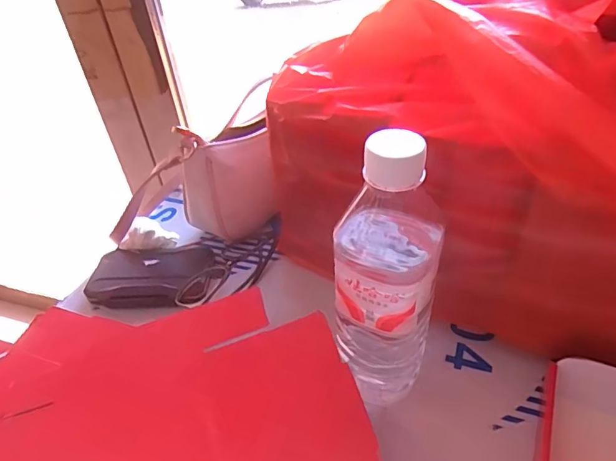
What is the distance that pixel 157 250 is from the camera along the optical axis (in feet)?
1.706

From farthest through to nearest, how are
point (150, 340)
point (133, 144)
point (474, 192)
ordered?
point (133, 144) → point (150, 340) → point (474, 192)

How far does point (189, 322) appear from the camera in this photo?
0.394 m

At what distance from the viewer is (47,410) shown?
36.4cm

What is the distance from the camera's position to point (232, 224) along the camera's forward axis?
519 mm

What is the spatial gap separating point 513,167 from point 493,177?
0.016 m

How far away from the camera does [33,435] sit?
1.149ft

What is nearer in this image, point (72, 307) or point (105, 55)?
point (72, 307)

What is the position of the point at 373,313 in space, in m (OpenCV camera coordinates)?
(0.041, 0.052, 0.287)

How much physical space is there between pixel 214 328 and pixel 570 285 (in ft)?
0.914

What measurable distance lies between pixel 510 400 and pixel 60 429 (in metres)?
0.352

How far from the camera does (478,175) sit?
334 millimetres

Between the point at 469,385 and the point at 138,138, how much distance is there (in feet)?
2.376

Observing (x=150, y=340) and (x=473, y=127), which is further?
(x=150, y=340)

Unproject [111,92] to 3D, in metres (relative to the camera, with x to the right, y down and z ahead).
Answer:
(-0.350, -0.246, 0.816)

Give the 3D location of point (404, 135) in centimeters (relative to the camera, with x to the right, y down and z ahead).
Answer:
(5.1, -5.0, 24.2)

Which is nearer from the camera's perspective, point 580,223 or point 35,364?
point 580,223

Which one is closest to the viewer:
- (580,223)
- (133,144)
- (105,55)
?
(580,223)

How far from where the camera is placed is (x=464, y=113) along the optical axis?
32.7 cm

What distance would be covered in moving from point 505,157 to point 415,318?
5.07 inches

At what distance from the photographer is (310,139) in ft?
1.324

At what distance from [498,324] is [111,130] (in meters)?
0.760

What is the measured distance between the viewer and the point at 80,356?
1.288 ft
